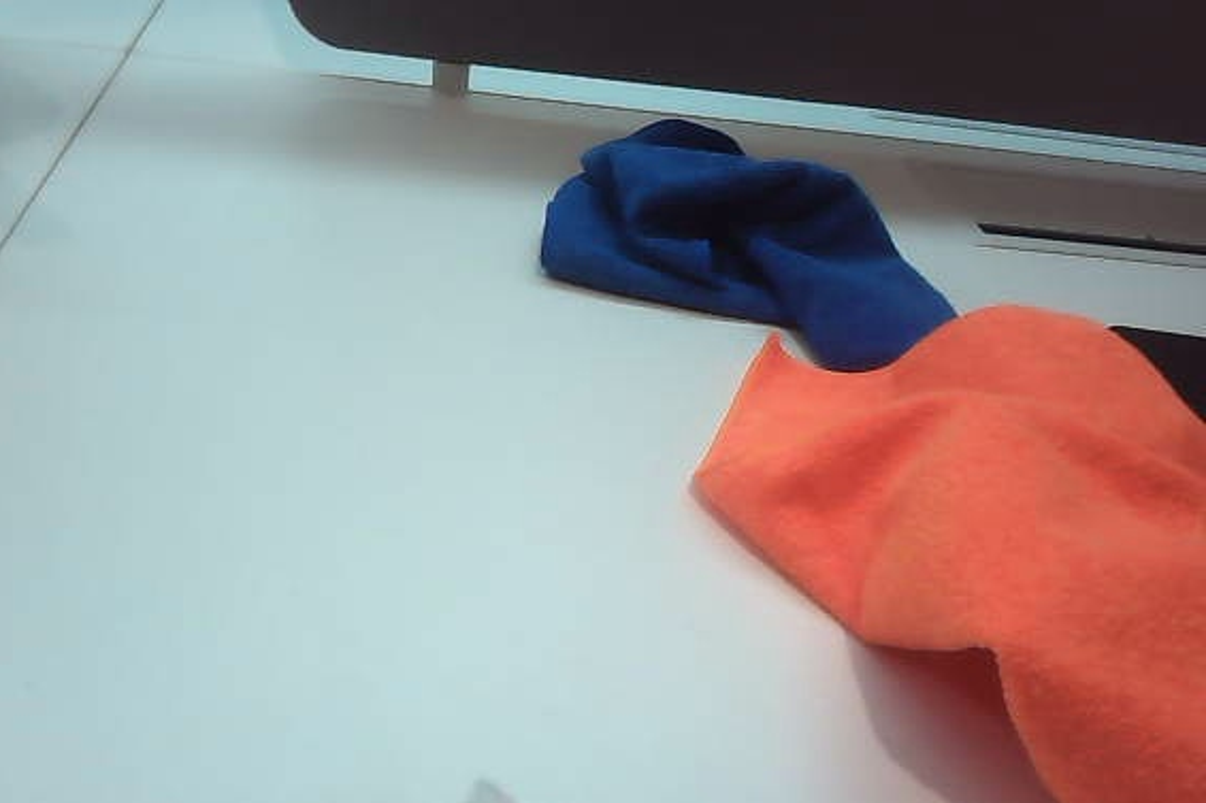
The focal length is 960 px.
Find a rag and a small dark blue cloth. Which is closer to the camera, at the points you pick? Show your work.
Rag: at (1006, 535), depth ≈ 27.1 cm
Small dark blue cloth: at (738, 224), depth ≈ 48.2 cm
Comparison: 27.1 < 48.2
Answer: rag
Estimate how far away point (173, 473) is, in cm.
34.2
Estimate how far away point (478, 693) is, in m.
0.291
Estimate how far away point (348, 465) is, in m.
0.358
